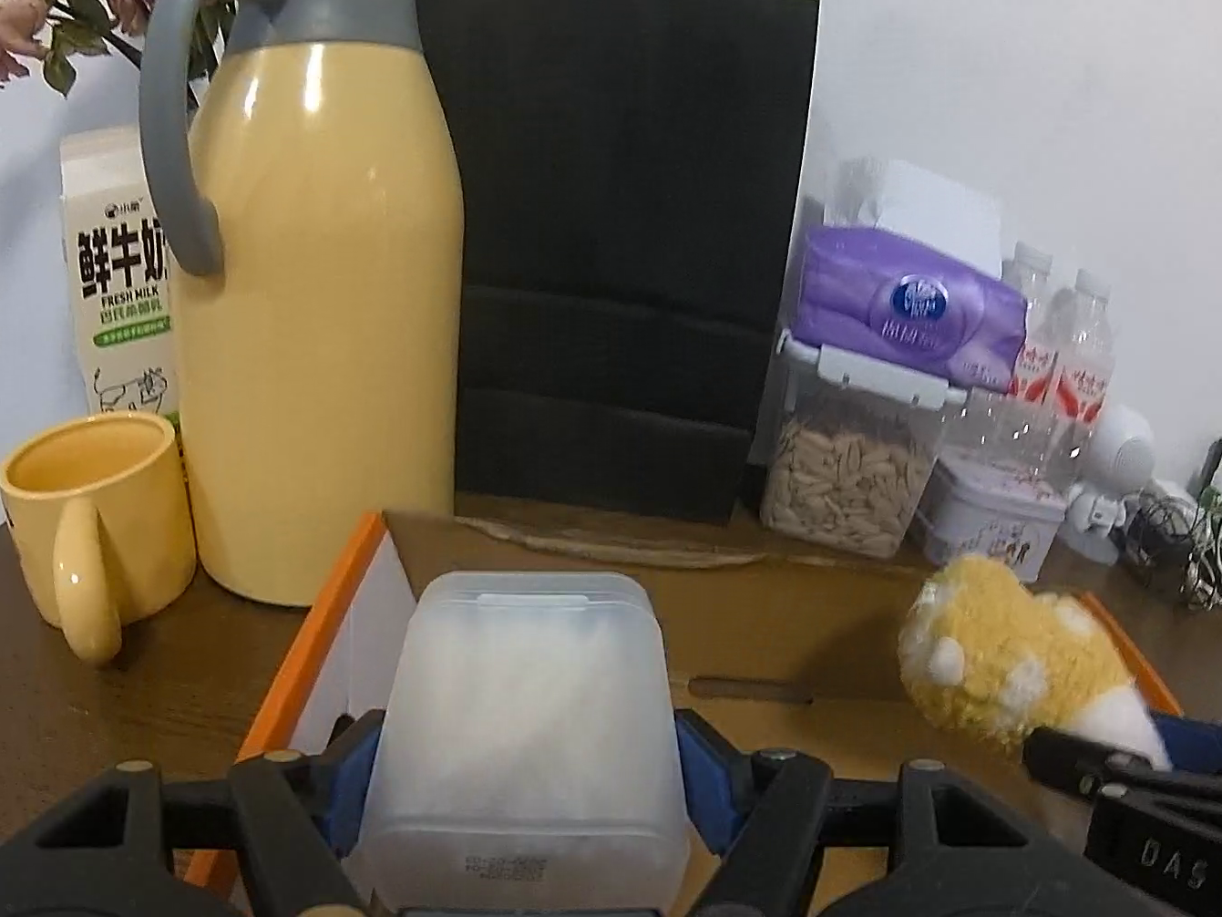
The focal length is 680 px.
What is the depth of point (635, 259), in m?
0.35
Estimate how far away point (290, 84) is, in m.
0.20
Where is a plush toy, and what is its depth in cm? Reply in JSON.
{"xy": [1011, 657], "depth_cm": 17.2}
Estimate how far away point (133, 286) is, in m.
0.32
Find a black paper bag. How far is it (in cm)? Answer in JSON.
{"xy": [610, 249], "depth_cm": 35.1}
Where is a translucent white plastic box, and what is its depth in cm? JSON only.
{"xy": [523, 722], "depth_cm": 12.5}
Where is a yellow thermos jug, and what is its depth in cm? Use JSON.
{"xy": [318, 312], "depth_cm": 24.5}
